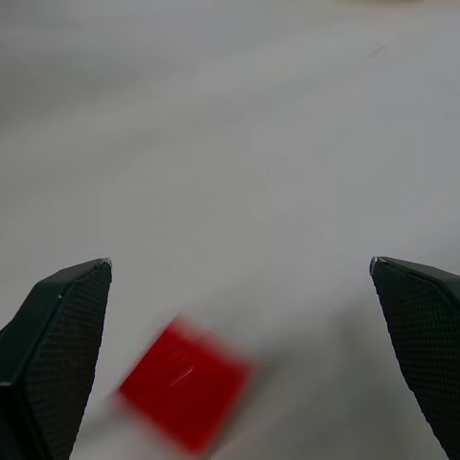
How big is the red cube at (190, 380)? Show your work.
Actual size ≈ 2.7 cm
Edge pixels: (155, 426), (219, 343)
Size in pixels = sqrt((219 - 155)^2 + (426 - 343)^2) = 105 px
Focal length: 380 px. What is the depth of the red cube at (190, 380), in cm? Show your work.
Distance from the camera = focal length * actual size / size in pixels = 380 * 2.7 / 105 = 9.8 cm
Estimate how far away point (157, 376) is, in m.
0.10
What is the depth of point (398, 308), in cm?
8.9
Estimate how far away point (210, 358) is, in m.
0.10
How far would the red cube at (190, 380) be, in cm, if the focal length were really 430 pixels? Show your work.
Distance from the camera = focal length * actual size / size in pixels = 430 * 2.7 / 105 = 11.1 cm
